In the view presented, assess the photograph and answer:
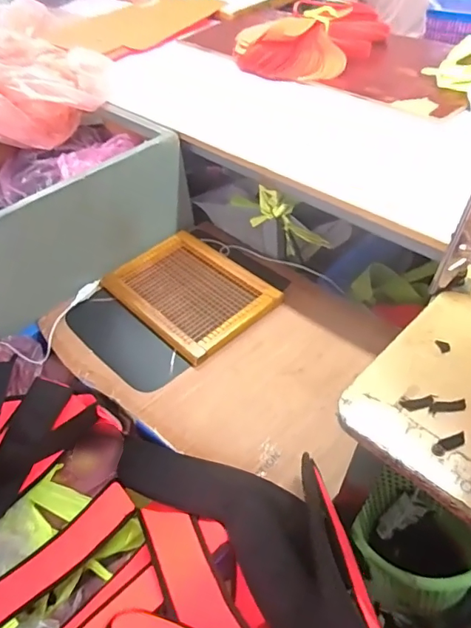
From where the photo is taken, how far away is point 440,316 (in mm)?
591

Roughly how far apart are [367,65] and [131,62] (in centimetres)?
60.2

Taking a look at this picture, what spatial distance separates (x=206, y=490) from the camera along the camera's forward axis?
2.352 ft

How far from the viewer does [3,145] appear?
1.101m

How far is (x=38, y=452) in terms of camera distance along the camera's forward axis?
79.9cm

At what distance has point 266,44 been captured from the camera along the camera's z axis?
1.147m

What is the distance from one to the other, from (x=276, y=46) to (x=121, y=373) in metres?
0.854

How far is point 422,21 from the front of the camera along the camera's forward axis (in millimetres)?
1544

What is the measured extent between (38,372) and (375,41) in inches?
42.77

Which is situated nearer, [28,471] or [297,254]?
[28,471]

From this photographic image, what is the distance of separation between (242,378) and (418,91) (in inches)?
28.70

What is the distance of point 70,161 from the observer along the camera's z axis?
102.1 centimetres

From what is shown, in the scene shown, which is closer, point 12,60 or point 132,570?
point 132,570

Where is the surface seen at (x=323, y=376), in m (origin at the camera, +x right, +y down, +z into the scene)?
(0.157, 0.112, 0.836)

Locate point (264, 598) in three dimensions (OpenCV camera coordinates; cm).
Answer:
(3.7, 37.1, 60.9)

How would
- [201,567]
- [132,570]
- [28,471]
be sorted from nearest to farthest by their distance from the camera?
[201,567]
[132,570]
[28,471]

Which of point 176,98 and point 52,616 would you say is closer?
point 52,616

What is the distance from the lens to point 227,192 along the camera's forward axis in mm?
1288

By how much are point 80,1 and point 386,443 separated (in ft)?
6.351

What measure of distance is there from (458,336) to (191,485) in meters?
0.446

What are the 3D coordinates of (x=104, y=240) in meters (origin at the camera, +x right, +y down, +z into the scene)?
(-0.275, -0.153, 0.989)

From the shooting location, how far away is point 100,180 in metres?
0.928

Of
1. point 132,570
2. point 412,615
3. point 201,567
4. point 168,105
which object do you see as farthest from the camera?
point 168,105
